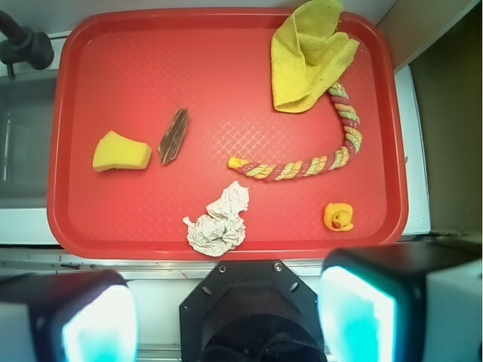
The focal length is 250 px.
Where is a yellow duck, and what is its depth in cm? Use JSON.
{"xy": [337, 214], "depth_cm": 26.9}
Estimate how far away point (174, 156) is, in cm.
29.1
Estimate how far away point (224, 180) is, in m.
0.292
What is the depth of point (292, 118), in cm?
29.9
